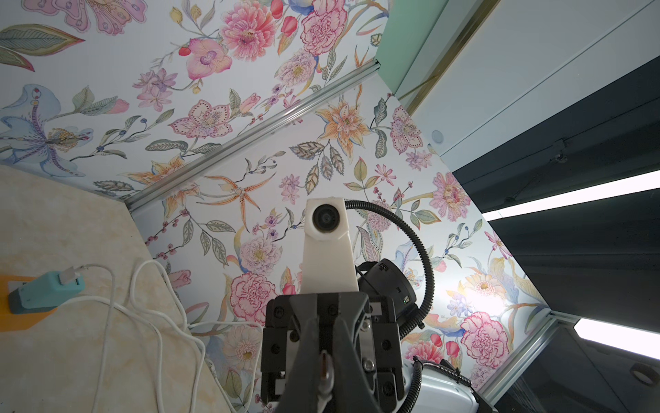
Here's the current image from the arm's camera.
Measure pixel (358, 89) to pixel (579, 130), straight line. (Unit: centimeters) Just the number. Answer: 236.0
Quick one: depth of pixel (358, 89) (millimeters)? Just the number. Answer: 899
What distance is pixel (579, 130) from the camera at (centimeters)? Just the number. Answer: 200.8
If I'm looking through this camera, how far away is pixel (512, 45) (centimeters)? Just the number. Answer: 147.0
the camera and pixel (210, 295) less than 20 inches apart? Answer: no
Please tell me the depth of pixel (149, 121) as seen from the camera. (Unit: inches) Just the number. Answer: 20.6
